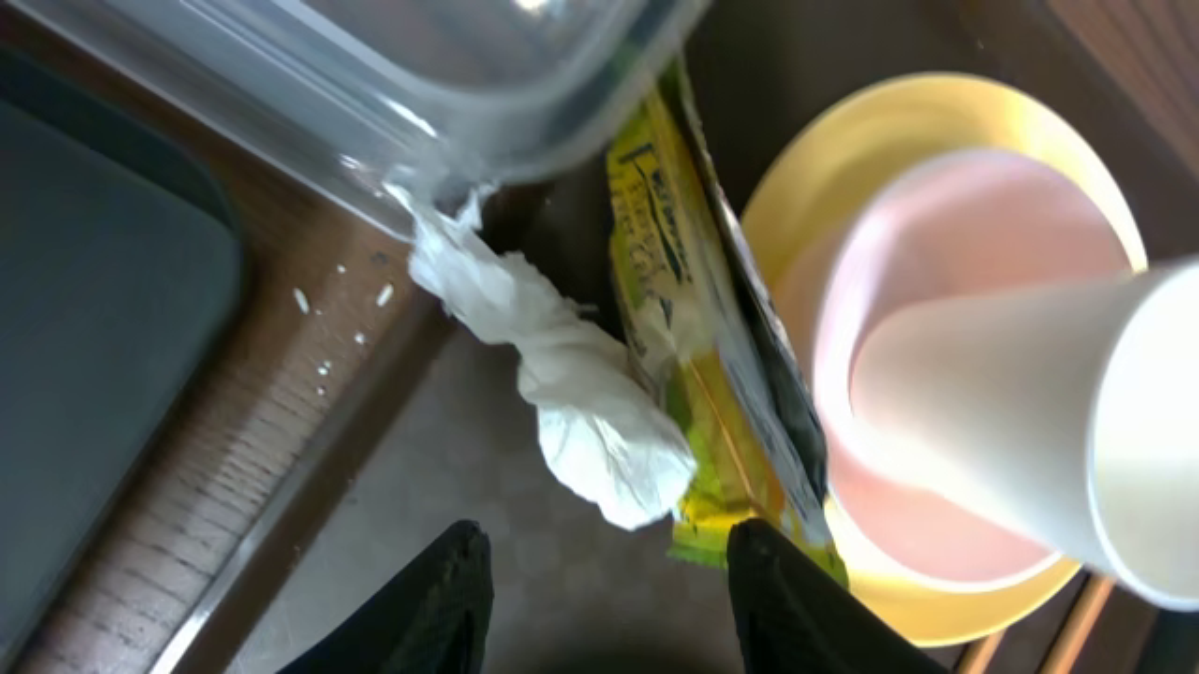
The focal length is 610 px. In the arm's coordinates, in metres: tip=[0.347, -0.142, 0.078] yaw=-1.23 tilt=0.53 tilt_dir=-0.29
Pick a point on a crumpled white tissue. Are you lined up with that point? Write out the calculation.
Crumpled white tissue: pixel (585, 427)
Going straight down, the gripper lands at: (505, 446)
Error right in the image ≈ 0.014 m
Error up in the image ≈ 0.010 m
Image right, in the arm's axes = (cos(yaw), sin(yaw)) = (cos(-1.23), sin(-1.23)) = (0.334, -0.942)
Image up, in the arm's axes = (-sin(yaw), cos(yaw)) = (0.942, 0.334)
Move = error right × image right + error up × image up = 0.014 × (0.334, -0.942) + 0.010 × (0.942, 0.334) = (0.014, -0.010) m
New position = tip + move = (0.347, -0.142) + (0.014, -0.010) = (0.361, -0.152) m
Length of the move = √(0.014² + (-0.010)²) = 0.017 m
Lined up (within 0.02 m)? 0.017 < 0.02, so yes
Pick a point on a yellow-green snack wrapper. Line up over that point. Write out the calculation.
Yellow-green snack wrapper: pixel (684, 375)
Going straight down, the gripper lands at: (505, 446)
Error right in the image ≈ 0.038 m
Error up in the image ≈ 0.023 m
Image right, in the arm's axes = (cos(yaw), sin(yaw)) = (cos(-1.23), sin(-1.23)) = (0.334, -0.942)
Image up, in the arm's axes = (-sin(yaw), cos(yaw)) = (0.942, 0.334)
Move = error right × image right + error up × image up = 0.038 × (0.334, -0.942) + 0.023 × (0.942, 0.334) = (0.034, -0.028) m
New position = tip + move = (0.347, -0.142) + (0.034, -0.028) = (0.381, -0.170) m
Length of the move = √(0.034² + (-0.028)²) = 0.044 m
Already lined up (within 0.02 m)? 0.044 ≥ 0.02, so no
